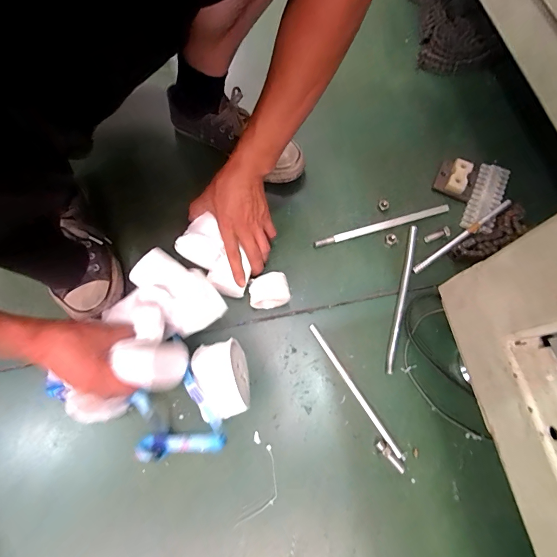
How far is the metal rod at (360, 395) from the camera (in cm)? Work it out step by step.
Edge pixels: (310, 324), (403, 461)
True span ≈ 24.7 cm
Apparent span = √((403 − 310)² + (461 − 324)²) = 166 px
Focal length ≈ 330 px
Depth = focal length × true span ÷ apparent span = 330 × 24.7 ÷ 166 = 49.1 cm
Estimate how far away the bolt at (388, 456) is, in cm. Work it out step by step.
Edge pixels: (376, 441), (405, 470)
True span ≈ 5.7 cm
Apparent span = √((405 − 376)² + (470 − 441)²) = 41 px
Depth = focal length × true span ÷ apparent span = 330 × 5.7 ÷ 41 = 45.9 cm
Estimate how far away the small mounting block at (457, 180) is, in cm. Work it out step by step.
Edge pixels: (463, 158), (448, 197)
True span ≈ 7.5 cm
Apparent span = √((463 − 448)² + (197 − 158)²) = 42 px
Depth = focal length × true span ÷ apparent span = 330 × 7.5 ÷ 42 = 58.9 cm
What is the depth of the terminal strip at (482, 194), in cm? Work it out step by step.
Edge pixels: (503, 167), (480, 231)
True span ≈ 12.4 cm
Apparent span = √((503 − 480)² + (231 − 167)²) = 68 px
Depth = focal length × true span ÷ apparent span = 330 × 12.4 ÷ 68 = 60.2 cm
